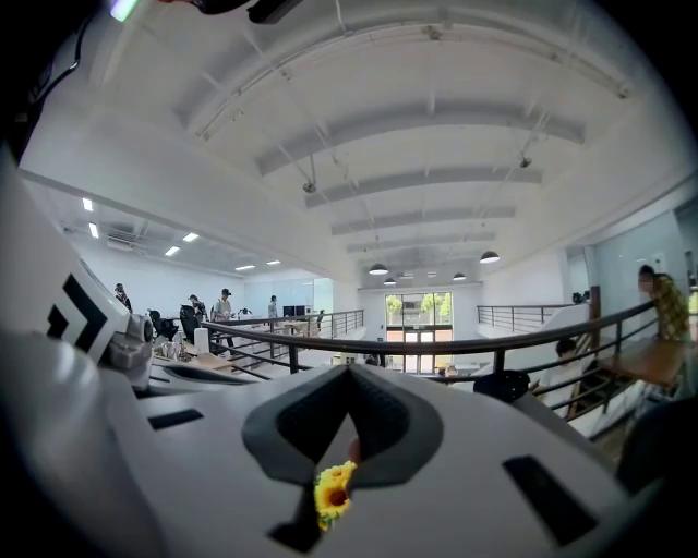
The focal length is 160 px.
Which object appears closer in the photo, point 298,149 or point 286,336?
point 286,336

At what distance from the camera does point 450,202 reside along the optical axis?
3448 mm

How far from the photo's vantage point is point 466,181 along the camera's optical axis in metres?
2.530

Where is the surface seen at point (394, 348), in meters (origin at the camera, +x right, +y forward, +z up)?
(0.255, 0.924, -0.400)

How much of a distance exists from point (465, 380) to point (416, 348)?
370mm

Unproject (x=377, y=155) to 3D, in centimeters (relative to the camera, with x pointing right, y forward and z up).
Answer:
(45.3, 239.0, 214.3)

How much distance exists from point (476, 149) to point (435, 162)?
2.479 feet

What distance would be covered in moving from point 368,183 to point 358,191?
0.259m

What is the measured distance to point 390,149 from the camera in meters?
2.253

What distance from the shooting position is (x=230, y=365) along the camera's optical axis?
3.581ft

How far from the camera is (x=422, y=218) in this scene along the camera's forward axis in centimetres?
406.2

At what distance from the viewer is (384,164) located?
8.511 ft

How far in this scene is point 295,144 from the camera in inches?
78.32

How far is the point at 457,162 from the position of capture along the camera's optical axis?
7.663ft

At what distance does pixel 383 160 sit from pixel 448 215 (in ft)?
7.977
